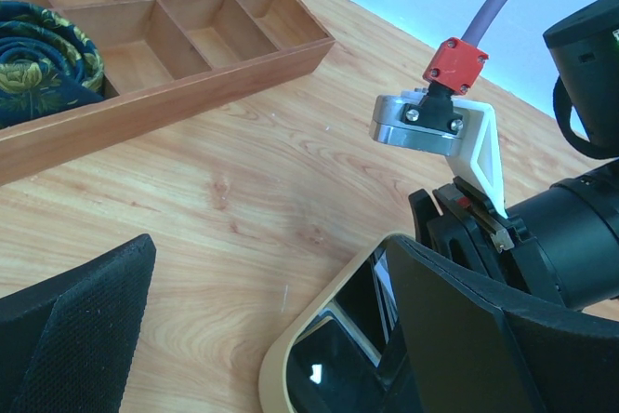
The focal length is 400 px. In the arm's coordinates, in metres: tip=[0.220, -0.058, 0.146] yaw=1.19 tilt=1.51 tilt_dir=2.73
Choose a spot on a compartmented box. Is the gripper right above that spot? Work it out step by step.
Compartmented box: at (212, 46)
Going straight down, the gripper lands at: (172, 339)
Gap right in the image ≈ -0.011 m (measured parallel to the ground, though from here the point appears right of the landing spot)
Gap up in the image ≈ 0.283 m
Image right, in the arm's axes = (cos(yaw), sin(yaw)) = (cos(1.19), sin(1.19)) = (0.372, 0.928)
Image up, in the arm's axes = (-sin(yaw), cos(yaw)) = (-0.928, 0.372)
Move = gap right · image right + gap up · image up = -0.011 · (0.372, 0.928) + 0.283 · (-0.928, 0.372) = (-0.267, 0.095) m
New position = tip + move = (0.220, -0.058) + (-0.267, 0.095) = (-0.047, 0.037) m
Distance to move = √((-0.267)² + 0.095²) = 0.283 m
Lined up (within 0.02 m)? 0.283 ≥ 0.02, so no
